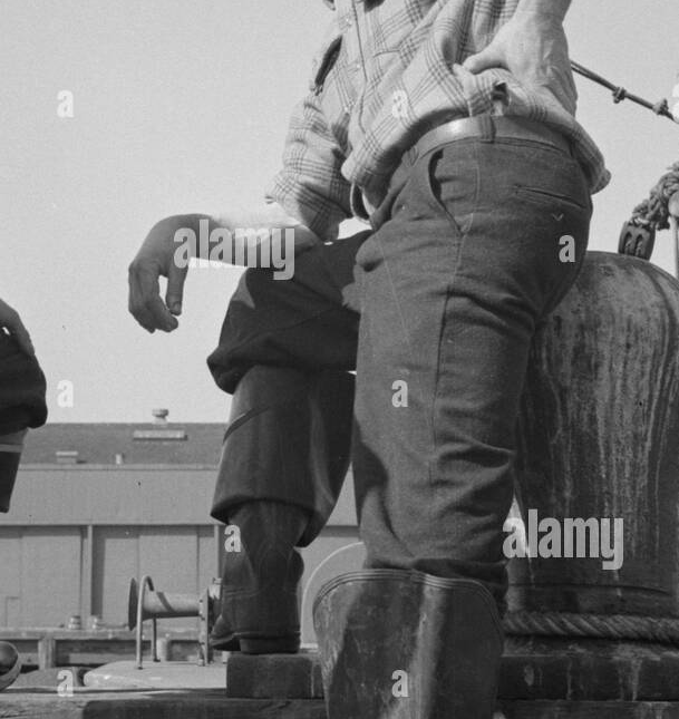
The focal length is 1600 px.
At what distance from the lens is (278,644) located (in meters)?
3.21

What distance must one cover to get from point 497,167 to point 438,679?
0.83 metres

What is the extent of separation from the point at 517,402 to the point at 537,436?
0.35 metres

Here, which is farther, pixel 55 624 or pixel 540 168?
pixel 55 624

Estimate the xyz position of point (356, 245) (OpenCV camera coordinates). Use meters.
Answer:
(0.03, -0.23, 3.27)

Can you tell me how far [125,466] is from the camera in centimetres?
3519

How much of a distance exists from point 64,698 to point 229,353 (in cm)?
82

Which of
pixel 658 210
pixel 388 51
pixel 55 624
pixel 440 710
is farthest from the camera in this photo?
pixel 55 624

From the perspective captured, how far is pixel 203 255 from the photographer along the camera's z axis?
334 cm

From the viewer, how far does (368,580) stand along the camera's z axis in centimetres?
251

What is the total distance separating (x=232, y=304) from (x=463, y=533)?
1.02 m

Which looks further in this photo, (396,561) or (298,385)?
(298,385)

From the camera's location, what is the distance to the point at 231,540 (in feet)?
11.1

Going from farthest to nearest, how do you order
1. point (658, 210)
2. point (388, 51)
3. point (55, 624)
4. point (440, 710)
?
point (55, 624)
point (658, 210)
point (388, 51)
point (440, 710)

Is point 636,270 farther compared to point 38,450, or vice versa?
point 38,450

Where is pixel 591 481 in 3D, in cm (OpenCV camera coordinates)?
(47, 23, 304)

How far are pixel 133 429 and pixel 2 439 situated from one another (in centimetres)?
3706

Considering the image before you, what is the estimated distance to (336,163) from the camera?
3418mm

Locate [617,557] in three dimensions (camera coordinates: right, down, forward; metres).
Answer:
(0.52, 0.37, 3.05)

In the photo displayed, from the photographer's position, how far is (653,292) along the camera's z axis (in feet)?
10.1

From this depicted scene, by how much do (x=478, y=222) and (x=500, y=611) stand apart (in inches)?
24.5

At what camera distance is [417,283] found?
2.61 metres

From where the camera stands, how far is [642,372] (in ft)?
9.96
